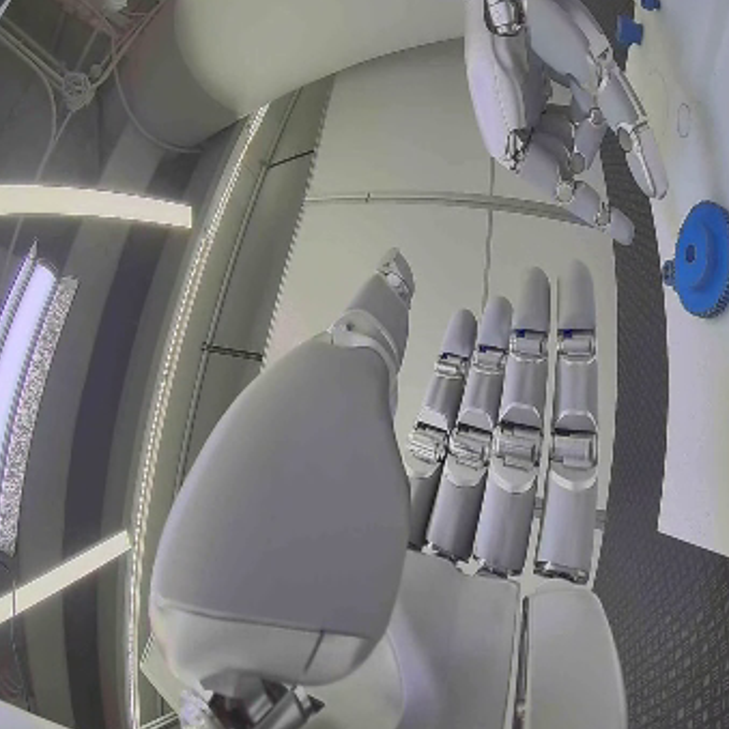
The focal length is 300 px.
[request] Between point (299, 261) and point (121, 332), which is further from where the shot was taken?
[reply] Between point (121, 332) and point (299, 261), the one lying at greater depth is point (121, 332).
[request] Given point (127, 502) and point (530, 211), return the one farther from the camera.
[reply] Of the pair point (127, 502) and point (530, 211), the one farther out is point (127, 502).
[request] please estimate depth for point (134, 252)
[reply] From the look of it, point (134, 252) is 1.44 m from the camera.
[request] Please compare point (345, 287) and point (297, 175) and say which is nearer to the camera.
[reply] Between point (345, 287) and point (297, 175), the one more in the foreground is point (345, 287).
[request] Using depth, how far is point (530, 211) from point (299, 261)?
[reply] The straight-line distance between point (530, 211) and point (299, 261) is 0.90 m.
